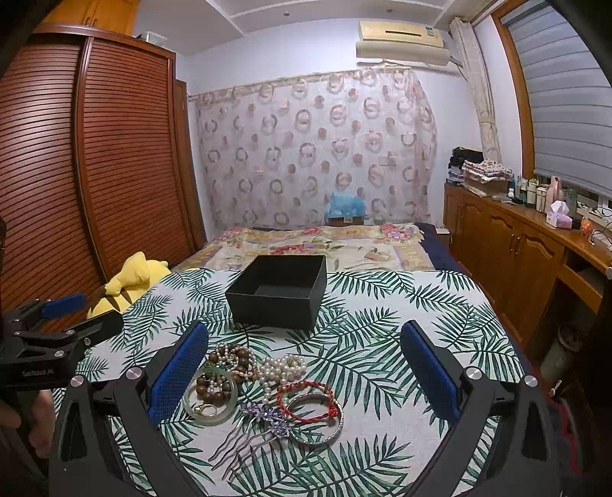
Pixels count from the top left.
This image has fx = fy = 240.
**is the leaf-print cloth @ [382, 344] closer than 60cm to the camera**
yes

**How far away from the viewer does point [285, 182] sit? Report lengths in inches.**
85.6in

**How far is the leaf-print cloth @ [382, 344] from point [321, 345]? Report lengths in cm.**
8.0cm

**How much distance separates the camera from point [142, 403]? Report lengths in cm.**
5.0cm

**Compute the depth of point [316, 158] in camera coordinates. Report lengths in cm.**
205.1cm

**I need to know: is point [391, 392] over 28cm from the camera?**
no

